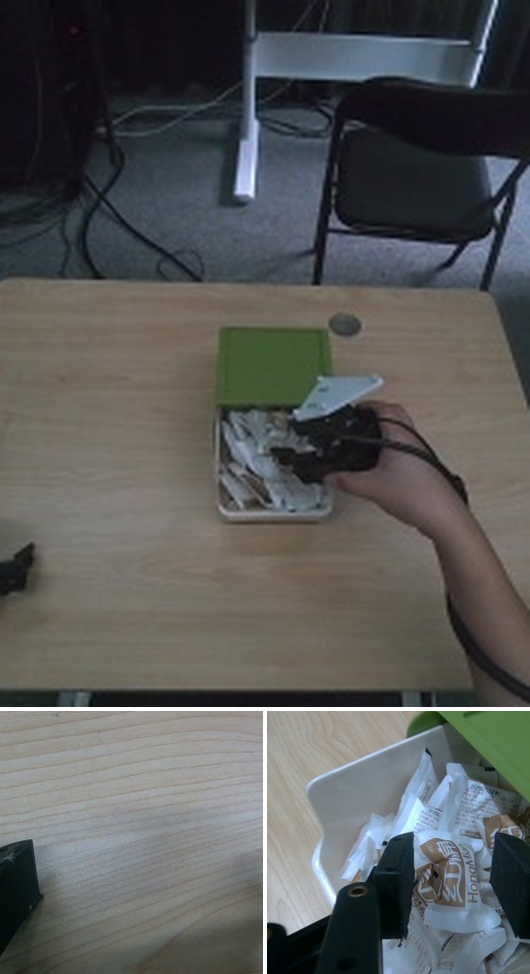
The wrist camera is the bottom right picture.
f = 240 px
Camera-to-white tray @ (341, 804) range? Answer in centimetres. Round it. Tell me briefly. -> Approximately 15 cm.
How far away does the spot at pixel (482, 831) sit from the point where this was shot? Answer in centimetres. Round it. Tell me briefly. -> Close to 15 cm.
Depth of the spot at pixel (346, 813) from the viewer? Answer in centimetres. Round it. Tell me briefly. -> 16 cm from the camera.
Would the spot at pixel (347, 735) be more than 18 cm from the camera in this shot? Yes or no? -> yes
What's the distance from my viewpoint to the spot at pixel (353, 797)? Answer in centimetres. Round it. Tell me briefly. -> It's roughly 16 cm from the lens.
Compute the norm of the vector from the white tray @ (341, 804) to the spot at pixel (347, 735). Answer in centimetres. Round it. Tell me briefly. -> The distance is about 20 cm.
